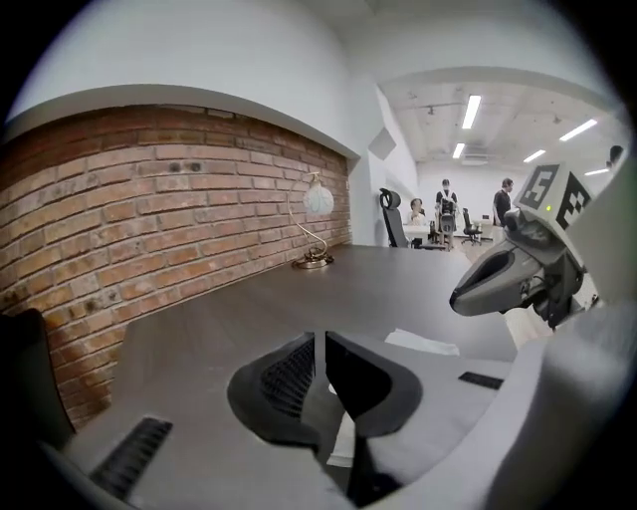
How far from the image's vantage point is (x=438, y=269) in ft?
1.61

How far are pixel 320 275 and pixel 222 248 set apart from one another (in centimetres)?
39.2

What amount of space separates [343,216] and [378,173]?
0.53 metres

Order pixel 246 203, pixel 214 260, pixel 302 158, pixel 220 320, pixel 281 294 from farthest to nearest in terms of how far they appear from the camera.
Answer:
pixel 302 158 > pixel 246 203 > pixel 214 260 > pixel 281 294 > pixel 220 320

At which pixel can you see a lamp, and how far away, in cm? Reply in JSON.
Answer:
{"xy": [319, 202], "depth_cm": 57.9}

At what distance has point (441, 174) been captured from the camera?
388.7cm

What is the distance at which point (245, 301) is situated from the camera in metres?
0.41

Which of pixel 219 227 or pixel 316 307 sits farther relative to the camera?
pixel 219 227

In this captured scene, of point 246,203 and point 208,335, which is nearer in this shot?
point 208,335

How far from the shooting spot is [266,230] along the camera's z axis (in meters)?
0.65

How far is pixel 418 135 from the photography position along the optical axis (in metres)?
2.81

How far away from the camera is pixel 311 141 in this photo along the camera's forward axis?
0.81m

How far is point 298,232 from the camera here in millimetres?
808

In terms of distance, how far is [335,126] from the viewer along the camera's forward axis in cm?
77.5

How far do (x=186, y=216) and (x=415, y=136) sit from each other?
4844 mm

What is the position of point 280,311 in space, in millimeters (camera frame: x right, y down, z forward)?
(-99, 143, 354)

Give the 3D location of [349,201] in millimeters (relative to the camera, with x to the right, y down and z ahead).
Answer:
(256, -451, 1214)

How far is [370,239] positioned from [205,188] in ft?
3.69
